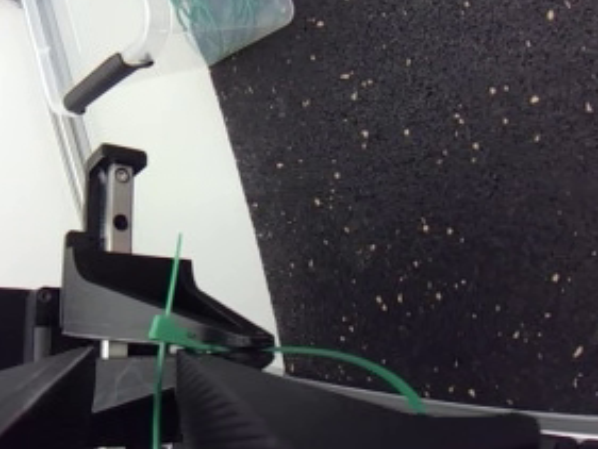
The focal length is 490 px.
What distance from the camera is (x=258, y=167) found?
489mm

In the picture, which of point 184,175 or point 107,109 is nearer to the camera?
point 184,175

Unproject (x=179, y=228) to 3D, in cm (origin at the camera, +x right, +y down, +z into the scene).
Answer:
(-15.6, 0.6, 62.4)

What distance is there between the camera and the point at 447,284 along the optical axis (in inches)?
15.18

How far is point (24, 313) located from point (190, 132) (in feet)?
1.372

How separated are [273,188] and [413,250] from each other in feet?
0.526

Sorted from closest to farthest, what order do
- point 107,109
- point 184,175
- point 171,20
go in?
1. point 171,20
2. point 184,175
3. point 107,109

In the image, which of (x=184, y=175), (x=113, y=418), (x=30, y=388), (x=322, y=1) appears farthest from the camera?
(x=184, y=175)

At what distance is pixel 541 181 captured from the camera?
315mm

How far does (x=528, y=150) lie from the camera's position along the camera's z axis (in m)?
0.315

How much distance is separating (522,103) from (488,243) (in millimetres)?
106

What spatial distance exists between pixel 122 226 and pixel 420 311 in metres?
0.297

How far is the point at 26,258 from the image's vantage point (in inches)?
27.08

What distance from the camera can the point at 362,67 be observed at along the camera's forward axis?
0.382 metres

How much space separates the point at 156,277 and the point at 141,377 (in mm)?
52

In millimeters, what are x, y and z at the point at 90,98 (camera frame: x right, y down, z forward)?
(-154, -98, 335)

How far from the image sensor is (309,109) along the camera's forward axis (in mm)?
431

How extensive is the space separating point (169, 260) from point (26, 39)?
0.753 meters

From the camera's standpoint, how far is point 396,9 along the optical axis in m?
0.347

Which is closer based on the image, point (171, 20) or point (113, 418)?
point (113, 418)

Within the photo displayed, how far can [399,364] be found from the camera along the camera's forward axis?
43.7cm

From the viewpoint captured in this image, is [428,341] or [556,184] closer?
[556,184]

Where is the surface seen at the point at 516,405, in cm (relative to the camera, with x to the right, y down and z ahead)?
(19.4, 14.4, 36.1)
